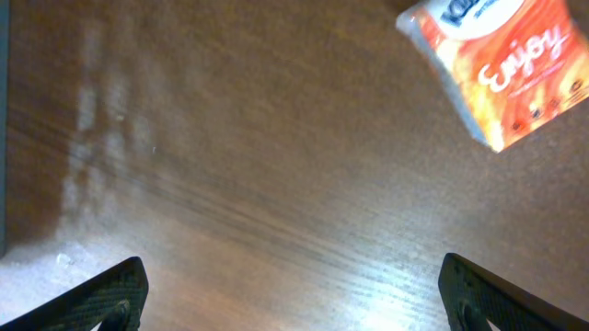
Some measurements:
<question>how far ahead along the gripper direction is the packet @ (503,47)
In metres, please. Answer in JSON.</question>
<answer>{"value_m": 0.054}</answer>
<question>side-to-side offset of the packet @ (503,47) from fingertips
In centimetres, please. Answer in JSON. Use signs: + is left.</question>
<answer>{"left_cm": -8.2}</answer>
